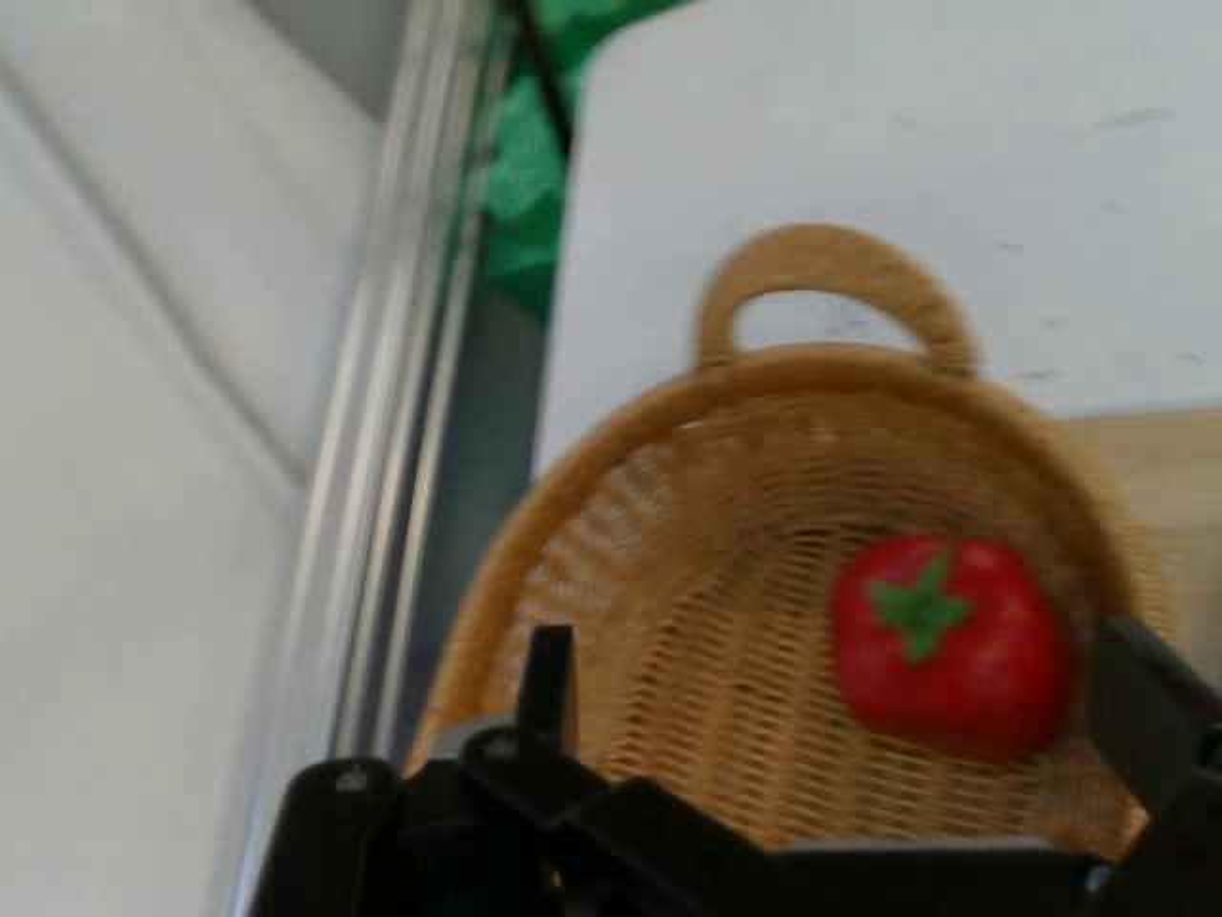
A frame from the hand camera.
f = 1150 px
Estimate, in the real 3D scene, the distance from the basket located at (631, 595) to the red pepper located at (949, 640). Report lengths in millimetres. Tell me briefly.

That's roughly 165 mm.

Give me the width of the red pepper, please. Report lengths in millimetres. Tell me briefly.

Around 79 mm, I'd say.

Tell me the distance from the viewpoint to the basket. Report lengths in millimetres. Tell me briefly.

About 505 mm from the camera.

